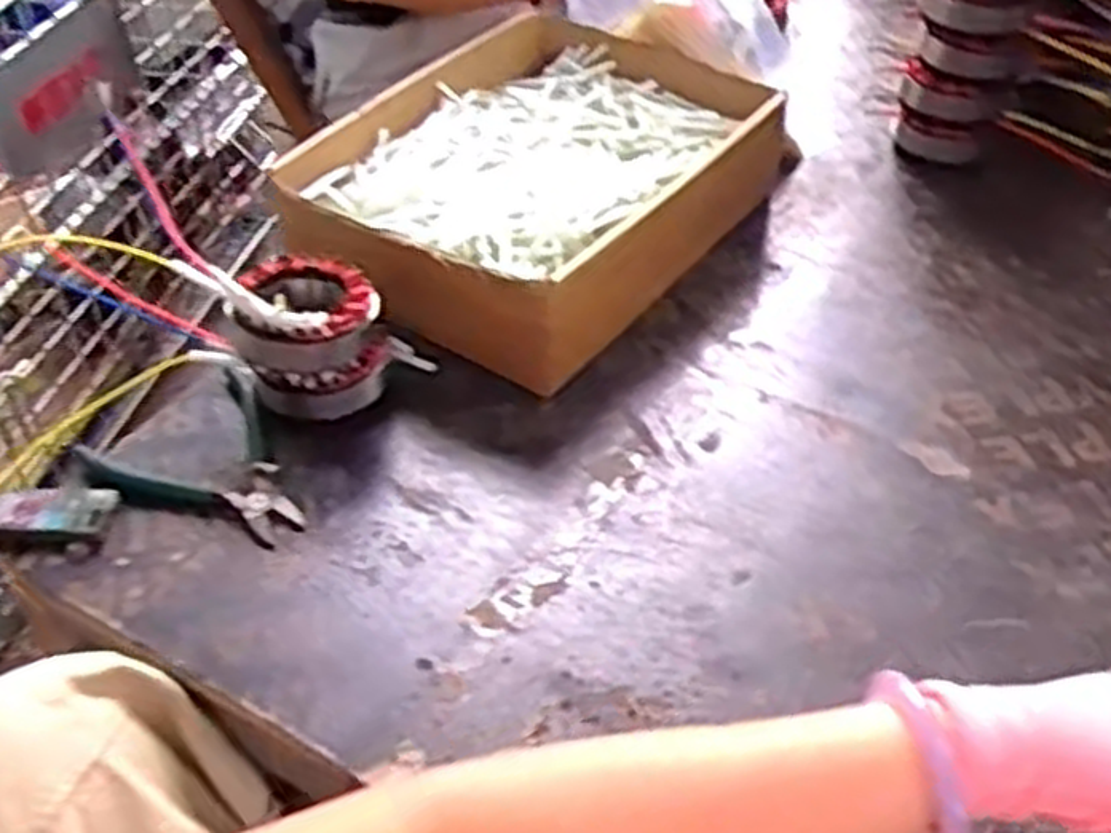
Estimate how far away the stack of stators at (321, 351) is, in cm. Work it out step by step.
Endpoints: (226, 335), (388, 335)
Real span ≈ 10.2 cm
Apparent span = 388 − 226 = 162 px
Focal length ≈ 1160 px
Distance = focal length × real span ÷ apparent span = 1160 × 10.2 ÷ 162 = 73.0 cm
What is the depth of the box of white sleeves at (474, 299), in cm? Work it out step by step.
Endpoints: (269, 193), (784, 97)
Real span ≈ 38.4 cm
Apparent span = √((784 − 269)² + (193 − 97)²) = 524 px
Distance = focal length × real span ÷ apparent span = 1160 × 38.4 ÷ 524 = 85.0 cm
